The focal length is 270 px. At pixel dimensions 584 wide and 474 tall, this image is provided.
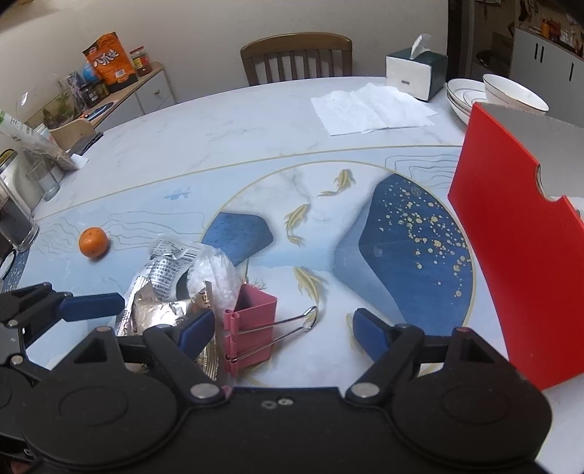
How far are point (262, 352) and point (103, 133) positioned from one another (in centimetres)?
69.8

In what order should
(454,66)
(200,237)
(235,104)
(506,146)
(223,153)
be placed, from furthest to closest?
(454,66), (235,104), (223,153), (200,237), (506,146)

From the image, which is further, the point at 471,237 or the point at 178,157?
the point at 178,157

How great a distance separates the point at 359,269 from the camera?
21.1 cm

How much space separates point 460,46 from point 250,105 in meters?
3.015

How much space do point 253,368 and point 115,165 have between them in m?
0.436

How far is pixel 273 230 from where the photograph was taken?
0.248 m

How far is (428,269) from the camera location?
0.200 metres

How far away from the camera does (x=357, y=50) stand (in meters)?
0.909

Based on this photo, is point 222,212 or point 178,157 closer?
point 222,212

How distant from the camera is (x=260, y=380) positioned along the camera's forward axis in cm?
16.8

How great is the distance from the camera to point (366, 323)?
0.123m

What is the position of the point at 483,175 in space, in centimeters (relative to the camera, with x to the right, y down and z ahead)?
(15.9, -5.9, 17.2)

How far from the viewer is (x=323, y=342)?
0.179 meters

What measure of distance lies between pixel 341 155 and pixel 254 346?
0.795ft

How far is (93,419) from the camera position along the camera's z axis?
37 millimetres

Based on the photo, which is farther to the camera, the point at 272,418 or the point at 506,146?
the point at 506,146

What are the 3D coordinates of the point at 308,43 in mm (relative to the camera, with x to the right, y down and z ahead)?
(89, -818, 850)

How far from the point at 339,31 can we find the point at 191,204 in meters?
1.070

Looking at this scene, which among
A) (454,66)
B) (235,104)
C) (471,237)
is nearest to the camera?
(471,237)

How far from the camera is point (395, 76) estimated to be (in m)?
0.385

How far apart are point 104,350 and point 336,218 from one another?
0.215 meters

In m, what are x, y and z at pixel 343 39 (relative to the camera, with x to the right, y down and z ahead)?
(0.217, -0.791, 0.784)
